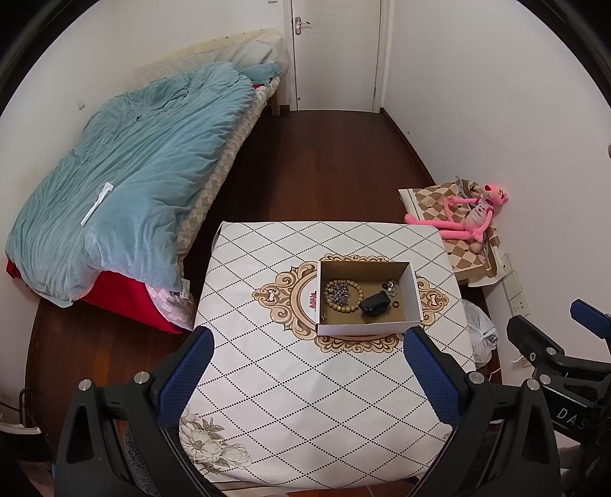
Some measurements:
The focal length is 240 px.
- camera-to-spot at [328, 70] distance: 170 centimeters
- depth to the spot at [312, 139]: 167 centimeters
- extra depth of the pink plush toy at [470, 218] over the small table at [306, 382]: 41 centimeters
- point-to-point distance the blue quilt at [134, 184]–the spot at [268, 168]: 110 centimeters
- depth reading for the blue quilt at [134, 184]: 44 centimeters
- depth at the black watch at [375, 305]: 39 centimeters
